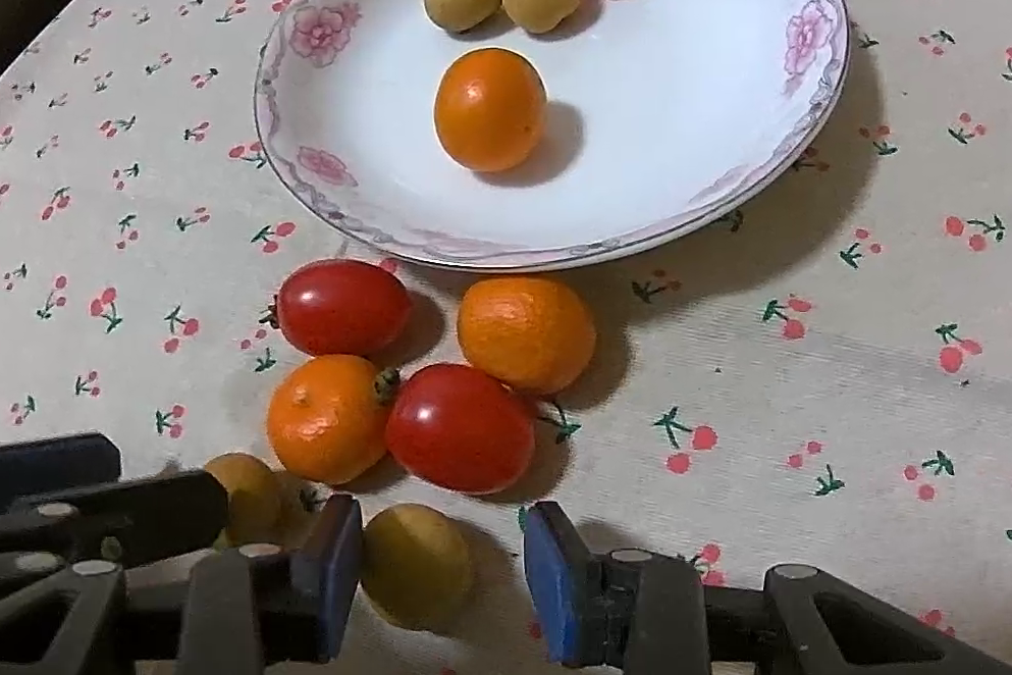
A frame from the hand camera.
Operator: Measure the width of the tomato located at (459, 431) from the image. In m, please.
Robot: 0.035 m
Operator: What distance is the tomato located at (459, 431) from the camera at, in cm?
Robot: 17.4 cm
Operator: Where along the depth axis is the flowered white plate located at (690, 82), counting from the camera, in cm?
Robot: 21.9 cm
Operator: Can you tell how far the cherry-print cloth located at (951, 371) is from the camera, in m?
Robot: 0.164 m
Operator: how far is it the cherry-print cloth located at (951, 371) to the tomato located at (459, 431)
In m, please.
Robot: 0.129 m
